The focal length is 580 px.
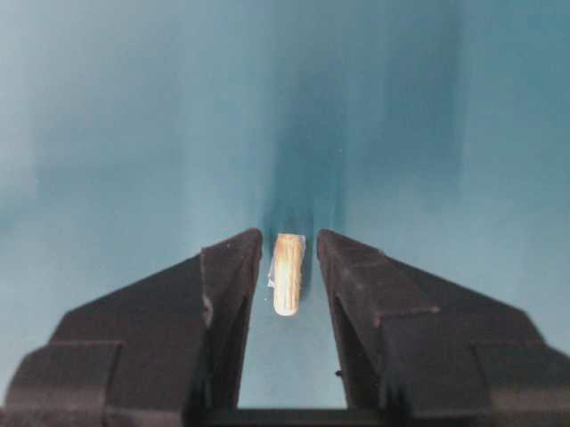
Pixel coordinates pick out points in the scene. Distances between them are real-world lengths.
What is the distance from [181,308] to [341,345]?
5.1 centimetres

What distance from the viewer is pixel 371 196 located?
7.22 inches

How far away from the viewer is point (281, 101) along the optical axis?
6.91 inches

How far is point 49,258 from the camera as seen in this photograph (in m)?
0.19

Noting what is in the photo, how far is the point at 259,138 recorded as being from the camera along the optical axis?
0.584 ft

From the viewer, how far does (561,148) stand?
18.0 cm

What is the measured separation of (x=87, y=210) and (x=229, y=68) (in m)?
0.06

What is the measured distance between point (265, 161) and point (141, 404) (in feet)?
0.36

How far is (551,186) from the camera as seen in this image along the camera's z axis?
0.602ft

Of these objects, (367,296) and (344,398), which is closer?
(367,296)

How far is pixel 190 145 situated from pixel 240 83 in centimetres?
2.4

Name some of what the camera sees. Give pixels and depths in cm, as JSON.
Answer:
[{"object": "rod", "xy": [289, 271], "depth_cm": 17.0}]

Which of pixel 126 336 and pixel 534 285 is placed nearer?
pixel 126 336

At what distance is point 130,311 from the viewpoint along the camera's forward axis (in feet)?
0.30

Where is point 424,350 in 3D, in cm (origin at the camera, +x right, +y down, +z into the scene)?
(2.0, 1.8, 8.0)

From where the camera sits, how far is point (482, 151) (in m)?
0.18

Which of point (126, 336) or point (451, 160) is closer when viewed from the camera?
point (126, 336)

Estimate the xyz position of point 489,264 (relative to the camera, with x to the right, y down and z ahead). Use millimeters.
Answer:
(68, 14, 190)
